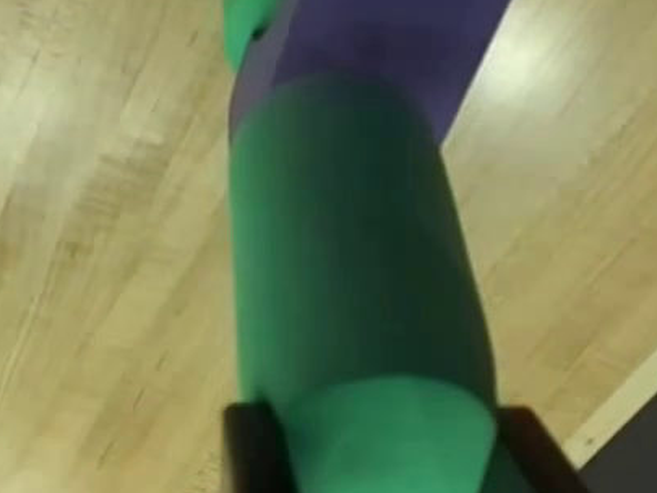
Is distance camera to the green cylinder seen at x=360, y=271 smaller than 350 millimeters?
Yes.

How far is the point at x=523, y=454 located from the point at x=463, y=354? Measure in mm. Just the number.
15

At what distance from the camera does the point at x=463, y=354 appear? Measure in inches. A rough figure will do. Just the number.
6

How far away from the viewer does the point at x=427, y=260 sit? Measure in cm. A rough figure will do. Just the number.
18

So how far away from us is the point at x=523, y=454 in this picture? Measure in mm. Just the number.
156

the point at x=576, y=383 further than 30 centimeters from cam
Yes.

